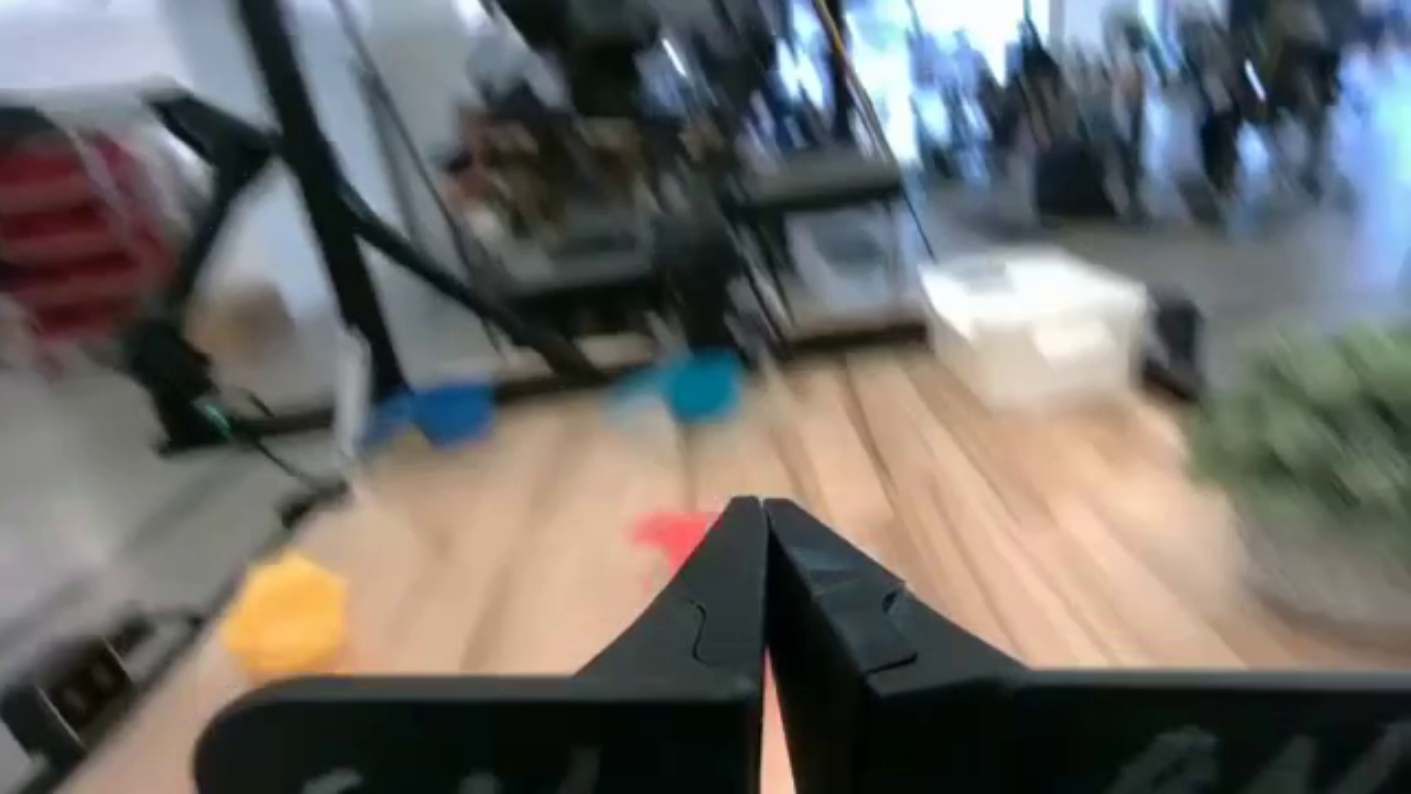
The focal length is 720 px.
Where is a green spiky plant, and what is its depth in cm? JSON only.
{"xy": [1301, 437], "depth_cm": 30.0}
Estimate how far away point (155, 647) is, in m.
0.45
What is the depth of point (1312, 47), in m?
3.75
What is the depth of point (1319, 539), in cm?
31.1
